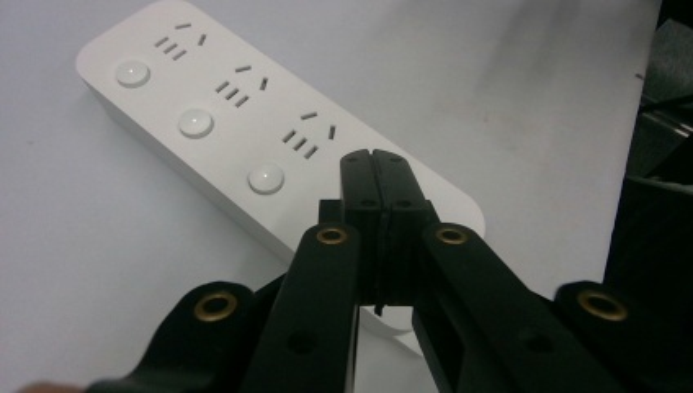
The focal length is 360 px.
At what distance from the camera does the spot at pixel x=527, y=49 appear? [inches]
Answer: 9.5 in
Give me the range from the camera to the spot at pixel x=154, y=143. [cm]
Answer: 16.5 cm
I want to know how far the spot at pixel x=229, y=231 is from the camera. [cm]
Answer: 17.3 cm
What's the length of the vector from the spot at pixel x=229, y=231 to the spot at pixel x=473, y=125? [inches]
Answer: 5.9 in
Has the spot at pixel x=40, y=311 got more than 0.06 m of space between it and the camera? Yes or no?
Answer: Yes
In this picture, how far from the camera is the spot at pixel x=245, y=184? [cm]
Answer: 15.0 cm
